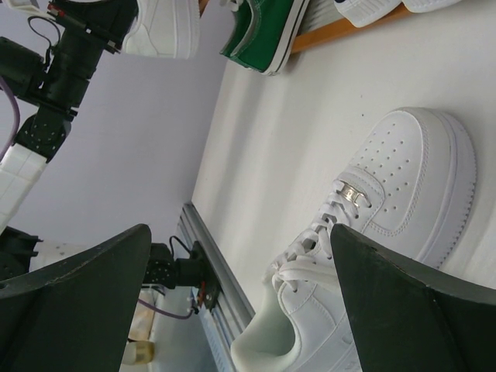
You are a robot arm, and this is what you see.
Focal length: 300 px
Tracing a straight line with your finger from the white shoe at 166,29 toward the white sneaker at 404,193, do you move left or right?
right

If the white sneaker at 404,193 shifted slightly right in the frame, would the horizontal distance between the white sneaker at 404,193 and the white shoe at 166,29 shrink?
no

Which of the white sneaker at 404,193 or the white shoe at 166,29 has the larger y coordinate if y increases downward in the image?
the white sneaker

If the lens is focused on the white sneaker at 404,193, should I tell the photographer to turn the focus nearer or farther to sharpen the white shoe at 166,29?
farther

